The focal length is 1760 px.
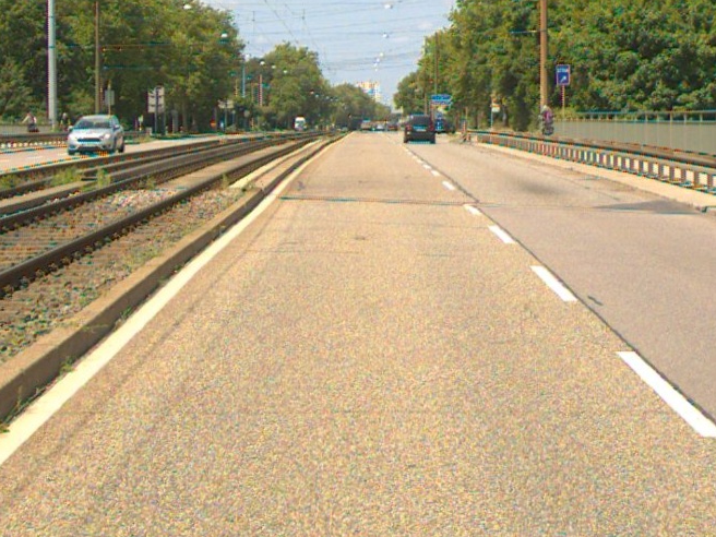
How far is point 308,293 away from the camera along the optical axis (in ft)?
49.4

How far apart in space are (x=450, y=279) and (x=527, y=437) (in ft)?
25.0

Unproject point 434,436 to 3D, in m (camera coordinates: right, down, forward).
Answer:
(0.37, 0.76, 8.50)

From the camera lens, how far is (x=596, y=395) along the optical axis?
968cm

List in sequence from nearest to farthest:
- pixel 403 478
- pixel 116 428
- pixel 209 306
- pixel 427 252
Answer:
pixel 403 478, pixel 116 428, pixel 209 306, pixel 427 252

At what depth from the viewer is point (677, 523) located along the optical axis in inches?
267

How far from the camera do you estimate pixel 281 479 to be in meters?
7.60

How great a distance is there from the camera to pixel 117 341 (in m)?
11.9

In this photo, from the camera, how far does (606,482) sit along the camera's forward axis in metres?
7.52

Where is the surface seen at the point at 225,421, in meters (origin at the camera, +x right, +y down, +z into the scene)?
(-0.66, 0.73, 8.93)

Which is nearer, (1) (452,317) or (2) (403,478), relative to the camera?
(2) (403,478)

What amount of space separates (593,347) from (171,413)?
3484mm

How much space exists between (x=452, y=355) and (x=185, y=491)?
4150mm

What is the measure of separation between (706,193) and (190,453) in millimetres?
23652

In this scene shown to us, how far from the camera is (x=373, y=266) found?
17286 millimetres

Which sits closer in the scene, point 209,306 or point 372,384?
point 372,384

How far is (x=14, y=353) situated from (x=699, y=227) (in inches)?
577

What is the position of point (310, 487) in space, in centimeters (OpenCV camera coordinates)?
(-19, 86, 738)

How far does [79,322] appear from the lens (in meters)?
11.7

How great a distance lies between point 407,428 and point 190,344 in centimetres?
359

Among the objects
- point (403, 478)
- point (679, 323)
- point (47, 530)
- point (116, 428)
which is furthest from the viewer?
point (679, 323)

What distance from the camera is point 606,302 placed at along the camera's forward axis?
14.3 meters
